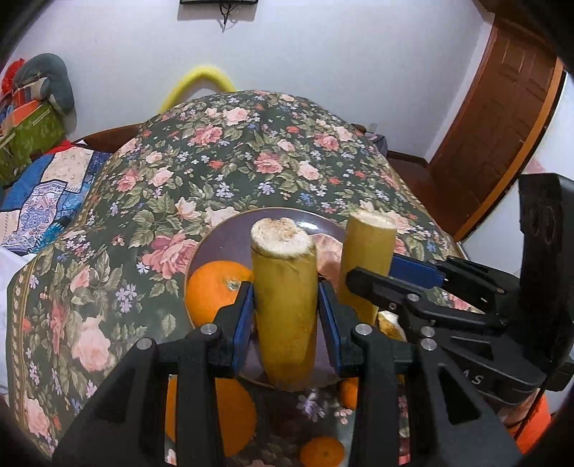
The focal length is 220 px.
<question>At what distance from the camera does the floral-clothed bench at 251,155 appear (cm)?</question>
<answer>About 35 centimeters.</answer>
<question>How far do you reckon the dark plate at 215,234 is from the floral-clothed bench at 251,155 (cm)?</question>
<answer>About 18 centimeters.</answer>
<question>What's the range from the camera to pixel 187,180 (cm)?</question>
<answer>About 28 centimeters.</answer>
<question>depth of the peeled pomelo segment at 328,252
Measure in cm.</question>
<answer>About 22 centimeters.</answer>
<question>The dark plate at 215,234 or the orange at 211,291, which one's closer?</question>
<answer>The orange.</answer>
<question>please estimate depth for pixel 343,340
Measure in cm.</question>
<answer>About 7 centimeters.</answer>
